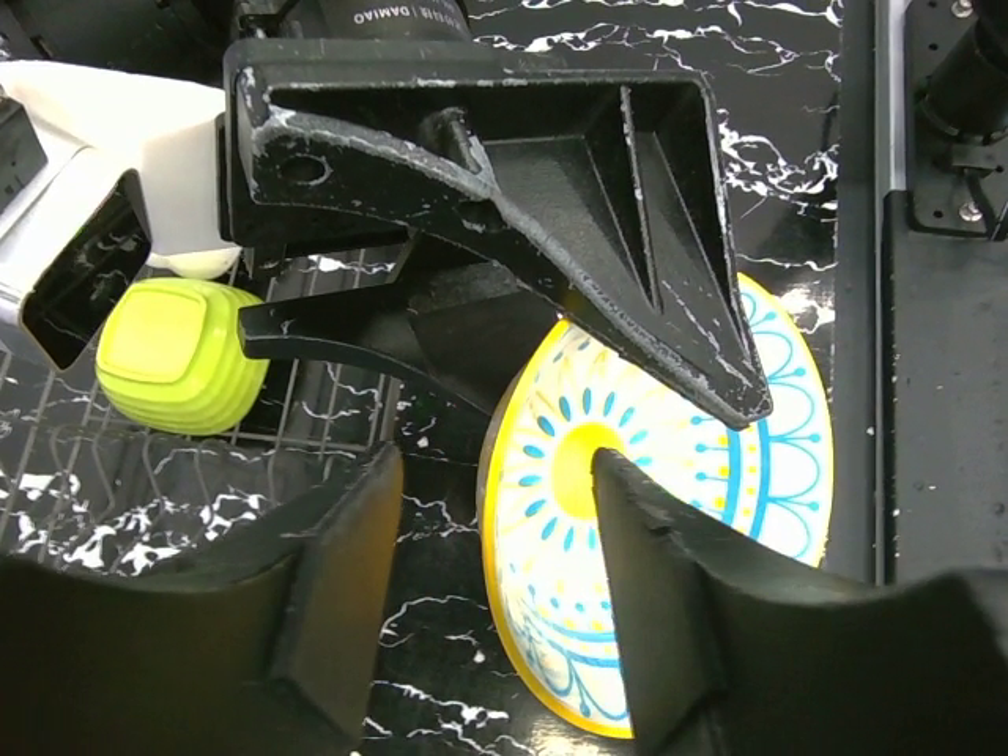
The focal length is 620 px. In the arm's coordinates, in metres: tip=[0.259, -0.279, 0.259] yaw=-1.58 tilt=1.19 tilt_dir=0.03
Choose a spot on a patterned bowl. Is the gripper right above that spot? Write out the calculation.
Patterned bowl: pixel (578, 400)
Going straight down, the gripper lands at: (536, 540)
Error right in the picture ≈ 0.021 m
Error up in the picture ≈ 0.019 m
Picture right, in the arm's axes = (cos(yaw), sin(yaw)) = (cos(-1.58), sin(-1.58)) = (-0.009, -1.000)
Picture up, in the arm's axes = (-sin(yaw), cos(yaw)) = (1.000, -0.009)
Move = error right × picture right + error up × picture up = 0.021 × (-0.009, -1.000) + 0.019 × (1.000, -0.009) = (0.019, -0.021) m
Goal = tip + move = (0.259, -0.279) + (0.019, -0.021) = (0.278, -0.300) m
Length of the move = √(0.019² + (-0.021)²) = 0.028 m
Lined up (within 0.02 m)? 0.028 ≥ 0.02, so no
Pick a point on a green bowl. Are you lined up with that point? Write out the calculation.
Green bowl: pixel (174, 369)
Going straight down, the gripper lands at: (536, 540)
Error right in the picture ≈ -0.209 m
Error up in the picture ≈ 0.090 m
Picture right, in the arm's axes = (cos(yaw), sin(yaw)) = (cos(-1.58), sin(-1.58)) = (-0.009, -1.000)
Picture up, in the arm's axes = (-sin(yaw), cos(yaw)) = (1.000, -0.009)
Move = error right × picture right + error up × picture up = -0.209 × (-0.009, -1.000) + 0.090 × (1.000, -0.009) = (0.092, 0.208) m
Goal = tip + move = (0.259, -0.279) + (0.092, 0.208) = (0.351, -0.071) m
Length of the move = √(0.092² + 0.208²) = 0.227 m
Lined up (within 0.02 m)? 0.227 ≥ 0.02, so no
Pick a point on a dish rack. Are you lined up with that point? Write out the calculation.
Dish rack: pixel (103, 495)
Going straight down, the gripper lands at: (536, 540)
Error right in the picture ≈ -0.292 m
Error up in the picture ≈ 0.026 m
Picture right, in the arm's axes = (cos(yaw), sin(yaw)) = (cos(-1.58), sin(-1.58)) = (-0.009, -1.000)
Picture up, in the arm's axes = (-sin(yaw), cos(yaw)) = (1.000, -0.009)
Move = error right × picture right + error up × picture up = -0.292 × (-0.009, -1.000) + 0.026 × (1.000, -0.009) = (0.029, 0.292) m
Goal = tip + move = (0.259, -0.279) + (0.029, 0.292) = (0.288, 0.013) m
Length of the move = √(0.029² + 0.292²) = 0.293 m
Lined up (within 0.02 m)? 0.293 ≥ 0.02, so no
